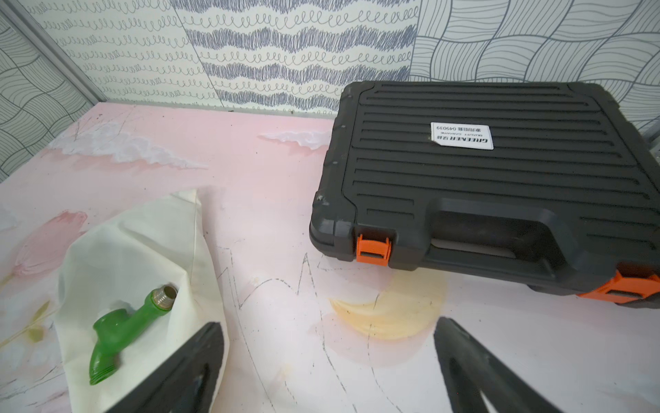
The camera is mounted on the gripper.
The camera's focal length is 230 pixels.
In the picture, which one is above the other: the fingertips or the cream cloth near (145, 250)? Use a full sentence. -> In the picture, the cream cloth near (145, 250) is above the fingertips.
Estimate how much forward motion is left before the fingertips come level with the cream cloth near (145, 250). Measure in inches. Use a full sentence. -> Counting only the direction the gripper points, the cream cloth near (145, 250) is ahead of the jaw tips by 5.6 inches.
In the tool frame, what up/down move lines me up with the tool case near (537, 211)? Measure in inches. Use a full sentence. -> The TCP, moving up or down in the tool frame to center on the tool case near (537, 211), needs to go 0.9 inches down.
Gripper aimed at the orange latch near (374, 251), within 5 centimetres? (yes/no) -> No
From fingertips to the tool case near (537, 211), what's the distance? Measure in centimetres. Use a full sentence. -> The tool case near (537, 211) is located 25.0 centimetres from the end effector's fingertips.
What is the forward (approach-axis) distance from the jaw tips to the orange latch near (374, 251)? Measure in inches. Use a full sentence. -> Looking down the gripper's axis, the fingertips are behind the orange latch near (374, 251) by 5.4 inches.
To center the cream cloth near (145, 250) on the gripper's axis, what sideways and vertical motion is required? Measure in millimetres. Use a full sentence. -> The in-plane displacement from the gripper axis to the cream cloth near (145, 250) amounts to 204 millimetres left and 72 millimetres down.
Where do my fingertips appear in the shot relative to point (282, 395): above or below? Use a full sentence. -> The fingertips appear above point (282, 395) in the shot.
